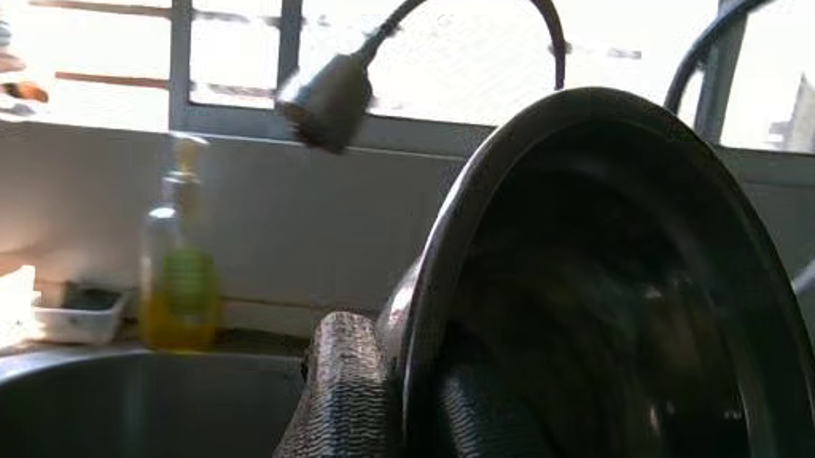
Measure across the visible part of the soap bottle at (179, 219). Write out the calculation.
Actual size ≈ 18.6 cm
Opposite edges: (179, 135), (179, 349)
Size in pixels = 349 - 135 = 214 px
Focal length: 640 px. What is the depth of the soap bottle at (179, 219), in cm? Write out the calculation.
Depth = focal length · actual size / size in pixels = 640 · 18.6 / 214 = 55.6 cm
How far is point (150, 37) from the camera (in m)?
0.67
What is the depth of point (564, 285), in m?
0.17
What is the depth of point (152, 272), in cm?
56.0
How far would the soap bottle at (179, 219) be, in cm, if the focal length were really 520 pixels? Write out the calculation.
Depth = focal length · actual size / size in pixels = 520 · 18.6 / 214 = 45.2 cm
